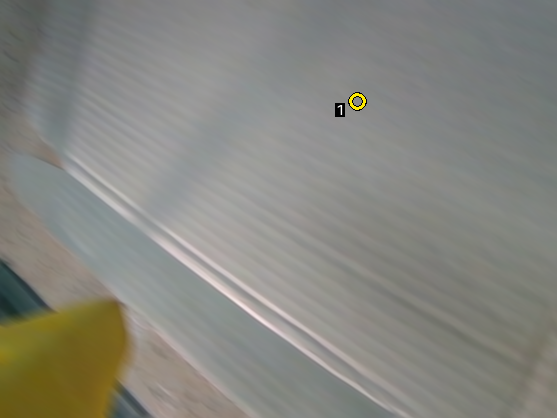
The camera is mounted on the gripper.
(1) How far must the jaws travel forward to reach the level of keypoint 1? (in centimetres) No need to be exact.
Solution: 5 centimeters.
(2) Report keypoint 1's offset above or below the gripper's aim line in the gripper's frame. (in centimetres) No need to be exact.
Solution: 3 centimeters up.
